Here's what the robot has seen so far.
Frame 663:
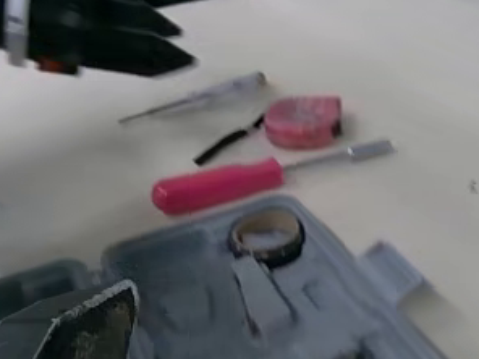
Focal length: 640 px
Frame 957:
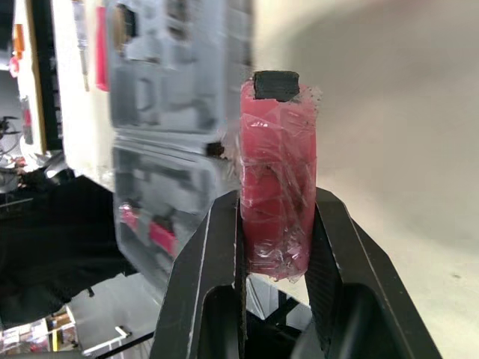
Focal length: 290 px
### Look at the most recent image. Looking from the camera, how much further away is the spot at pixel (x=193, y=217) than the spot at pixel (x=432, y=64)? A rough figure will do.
About 4 inches.

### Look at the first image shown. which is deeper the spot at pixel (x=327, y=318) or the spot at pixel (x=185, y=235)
The spot at pixel (x=185, y=235).

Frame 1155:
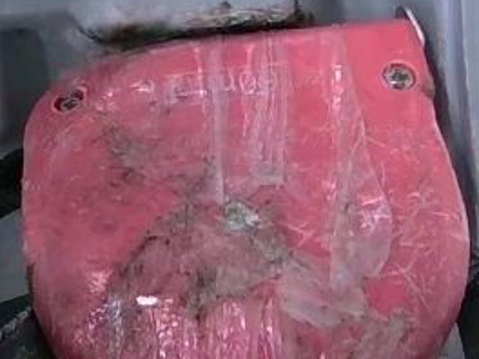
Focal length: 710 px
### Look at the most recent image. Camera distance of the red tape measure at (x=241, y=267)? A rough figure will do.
About 3 inches.

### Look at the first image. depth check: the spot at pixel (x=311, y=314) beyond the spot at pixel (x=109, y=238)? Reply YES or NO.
NO.

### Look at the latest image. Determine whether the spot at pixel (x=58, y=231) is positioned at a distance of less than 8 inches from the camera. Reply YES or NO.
YES.

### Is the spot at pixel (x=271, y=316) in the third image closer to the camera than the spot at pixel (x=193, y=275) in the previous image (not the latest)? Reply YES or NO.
NO.

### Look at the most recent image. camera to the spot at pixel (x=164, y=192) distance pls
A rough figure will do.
About 4 inches.

